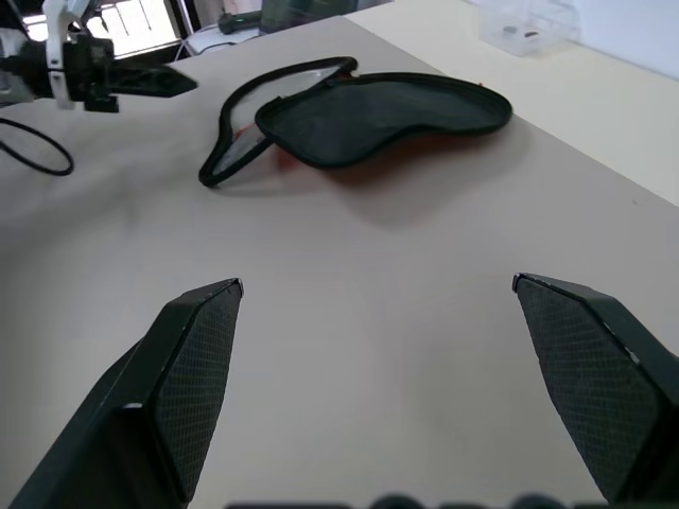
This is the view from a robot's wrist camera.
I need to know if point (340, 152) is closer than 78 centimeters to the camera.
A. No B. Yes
B
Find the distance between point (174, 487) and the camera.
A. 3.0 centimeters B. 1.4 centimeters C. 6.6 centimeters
C
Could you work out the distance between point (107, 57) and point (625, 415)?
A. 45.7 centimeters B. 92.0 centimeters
A
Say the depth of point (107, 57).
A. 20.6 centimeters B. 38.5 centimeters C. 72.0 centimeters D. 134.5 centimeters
B
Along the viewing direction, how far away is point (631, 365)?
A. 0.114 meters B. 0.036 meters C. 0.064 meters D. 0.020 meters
C
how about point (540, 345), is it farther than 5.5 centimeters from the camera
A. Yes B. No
A
